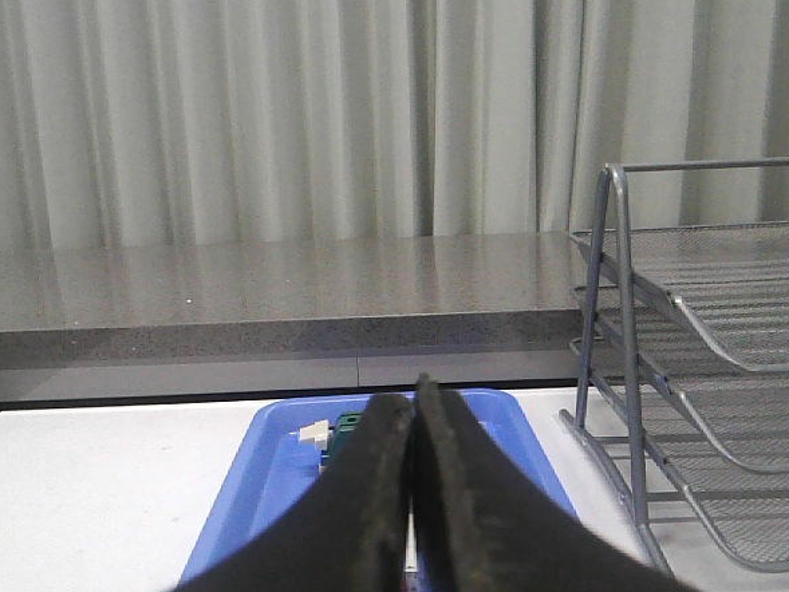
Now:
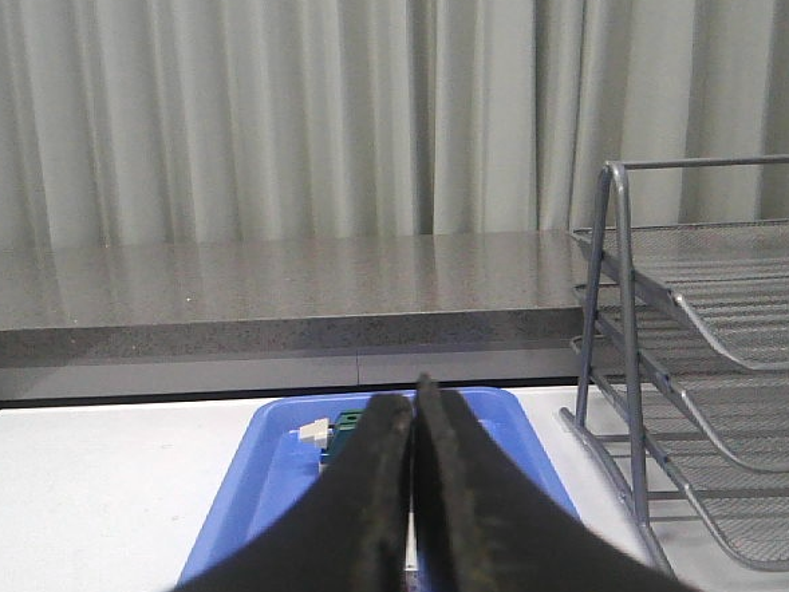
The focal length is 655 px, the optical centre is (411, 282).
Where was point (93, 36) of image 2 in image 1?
[93, 38]
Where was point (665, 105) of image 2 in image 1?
[664, 107]
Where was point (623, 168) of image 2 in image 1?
[622, 170]
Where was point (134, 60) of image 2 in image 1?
[135, 63]
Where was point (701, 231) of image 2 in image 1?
[700, 233]
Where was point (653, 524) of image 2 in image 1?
[652, 525]
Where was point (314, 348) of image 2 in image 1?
[314, 350]
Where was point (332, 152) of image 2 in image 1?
[333, 153]
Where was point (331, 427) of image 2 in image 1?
[331, 429]
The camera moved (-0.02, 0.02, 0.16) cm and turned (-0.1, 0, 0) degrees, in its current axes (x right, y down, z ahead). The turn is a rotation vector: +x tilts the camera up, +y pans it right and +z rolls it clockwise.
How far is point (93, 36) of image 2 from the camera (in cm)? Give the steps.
Match in image 1: (93, 38)
Lens distortion: small
Without the rotation = (93, 38) rotated by (0.1, 0, 0) degrees = (93, 37)
Shift in y = 37 − 36 = 1 px, too small to triangulate
Depth by eye ≈ 123.8 cm
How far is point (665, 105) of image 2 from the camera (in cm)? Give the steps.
Match in image 1: (664, 107)
Lens distortion: small
Without the rotation = (664, 107) rotated by (0.1, 0, 0) degrees = (664, 106)
Shift in x = 664 − 665 = -1 px, too small to triangulate
Depth by eye ≈ 126.4 cm
